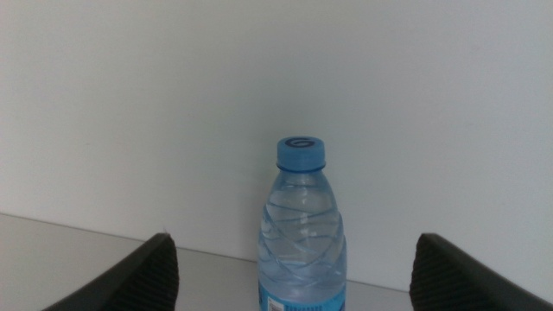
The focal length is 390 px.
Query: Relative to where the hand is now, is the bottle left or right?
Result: right
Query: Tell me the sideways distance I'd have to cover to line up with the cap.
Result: right 0.009 m
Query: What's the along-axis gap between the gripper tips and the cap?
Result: 0.160 m
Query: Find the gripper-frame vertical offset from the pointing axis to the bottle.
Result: down 0.090 m
